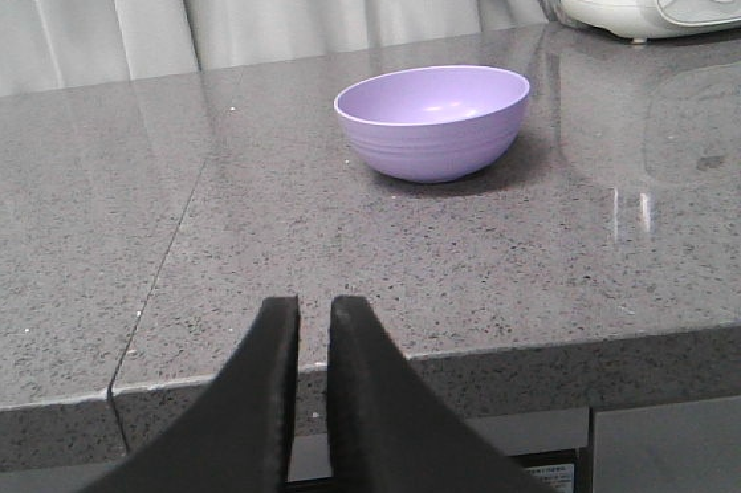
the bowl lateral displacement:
71 mm to the right.
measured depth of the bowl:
399 mm.
